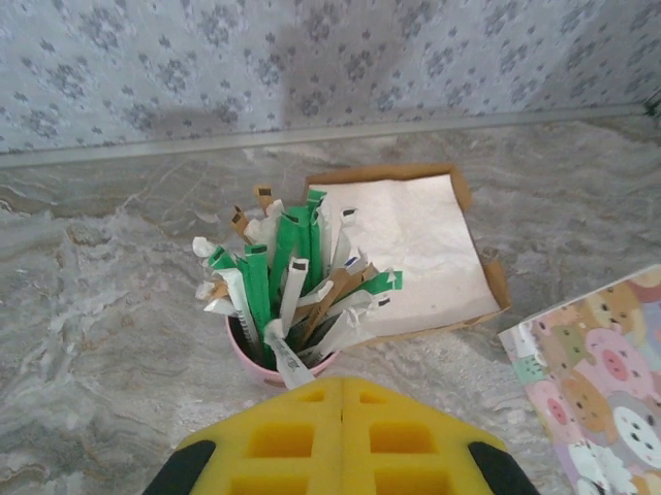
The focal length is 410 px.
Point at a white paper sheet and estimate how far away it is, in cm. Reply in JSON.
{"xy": [411, 231], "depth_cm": 51.6}
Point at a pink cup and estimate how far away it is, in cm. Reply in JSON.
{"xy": [260, 375], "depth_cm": 33.6}
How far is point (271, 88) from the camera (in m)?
0.53
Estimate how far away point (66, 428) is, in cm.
40.6
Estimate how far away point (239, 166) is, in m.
0.56
